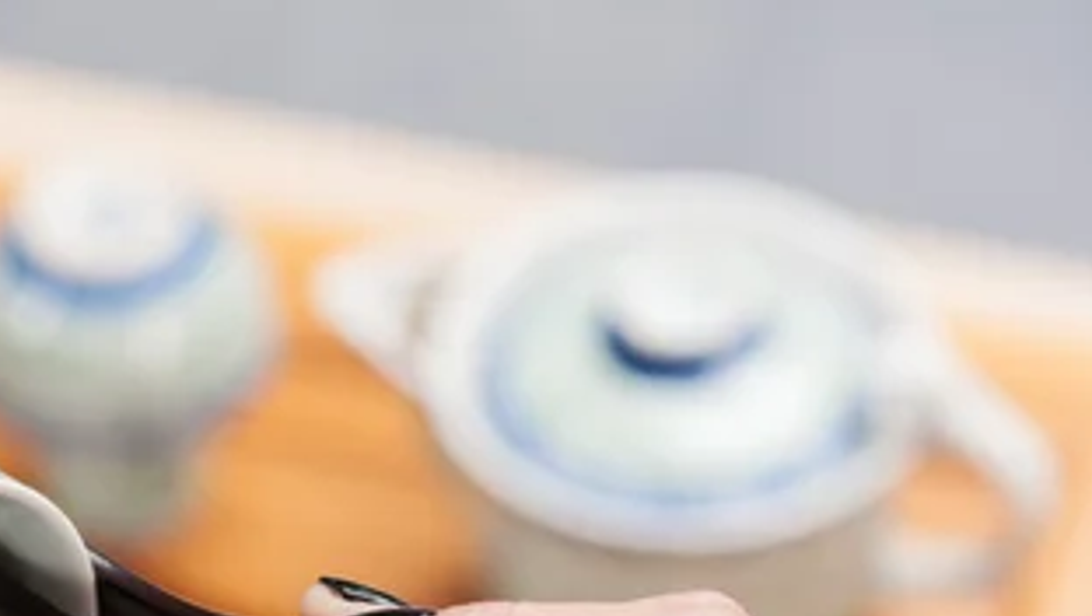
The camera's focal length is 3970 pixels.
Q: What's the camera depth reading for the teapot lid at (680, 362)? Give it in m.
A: Somewhere near 0.678 metres.
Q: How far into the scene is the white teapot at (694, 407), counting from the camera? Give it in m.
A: Looks like 0.678 metres.
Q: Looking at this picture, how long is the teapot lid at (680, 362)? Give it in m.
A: around 0.068 metres
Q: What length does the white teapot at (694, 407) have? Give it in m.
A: 0.131 metres, roughly.
